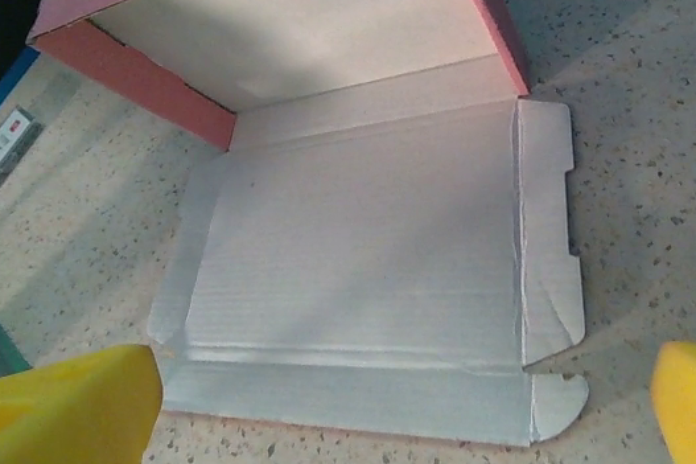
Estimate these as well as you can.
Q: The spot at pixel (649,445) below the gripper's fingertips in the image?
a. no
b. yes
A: b.
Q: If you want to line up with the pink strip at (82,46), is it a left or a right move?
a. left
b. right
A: a.
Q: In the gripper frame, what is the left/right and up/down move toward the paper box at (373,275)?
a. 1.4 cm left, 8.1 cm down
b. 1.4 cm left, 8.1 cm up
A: a.
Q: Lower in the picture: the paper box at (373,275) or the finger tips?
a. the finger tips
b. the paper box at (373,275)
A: a.
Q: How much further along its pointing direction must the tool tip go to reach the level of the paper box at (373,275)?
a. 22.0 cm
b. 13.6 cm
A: b.
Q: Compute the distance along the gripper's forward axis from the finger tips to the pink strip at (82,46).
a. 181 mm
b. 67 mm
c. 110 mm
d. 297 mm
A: a.
